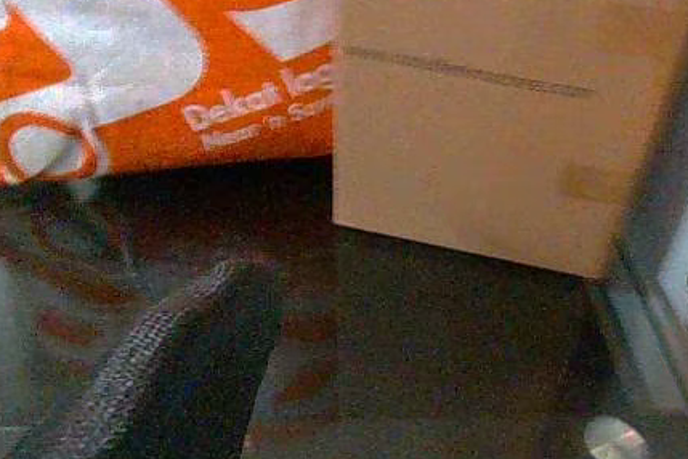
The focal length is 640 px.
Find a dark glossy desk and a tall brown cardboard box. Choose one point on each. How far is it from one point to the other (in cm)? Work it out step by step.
Dark glossy desk: at (408, 376), depth ≈ 33.5 cm
Tall brown cardboard box: at (530, 26), depth ≈ 31.3 cm
Difference in the image plane ≈ 18.6 cm
Depth difference = 33.5 - 31.3 = 2.2 cm
Total distance = √(difference in the image plane² + depth difference²) = √(18.6² + 2.2²) = 18.7 cm
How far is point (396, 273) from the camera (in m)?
0.39
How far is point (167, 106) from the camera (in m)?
0.38
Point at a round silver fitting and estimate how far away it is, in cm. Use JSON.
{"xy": [615, 445], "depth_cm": 31.5}
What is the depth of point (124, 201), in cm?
41.7
